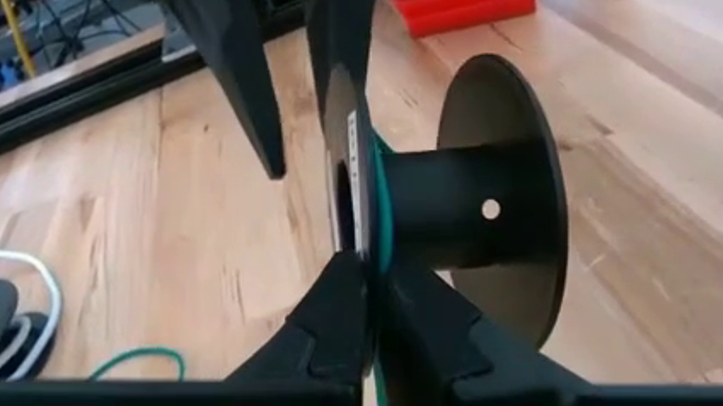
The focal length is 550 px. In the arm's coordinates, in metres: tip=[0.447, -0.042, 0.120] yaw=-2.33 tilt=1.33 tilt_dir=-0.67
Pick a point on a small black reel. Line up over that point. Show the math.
Small black reel: at (478, 202)
Spot straight below the gripper: (372, 272)
Gap right in the image ≈ 0.024 m
Gap up in the image ≈ 0.013 m
Image right, in the arm's axes = (cos(yaw), sin(yaw)) = (cos(-2.33), sin(-2.33)) = (-0.688, -0.725)
Image up, in the arm's axes = (-sin(yaw), cos(yaw)) = (0.725, -0.688)
Move = gap right · image right + gap up · image up = 0.024 · (-0.688, -0.725) + 0.013 · (0.725, -0.688) = (-0.007, -0.026) m
New position = tip + move = (0.447, -0.042) + (-0.007, -0.026) = (0.440, -0.068) m
Length of the move = √((-0.007)² + (-0.026)²) = 0.027 m
Lined up already (within 0.02 m)? 0.027 ≥ 0.02, so no
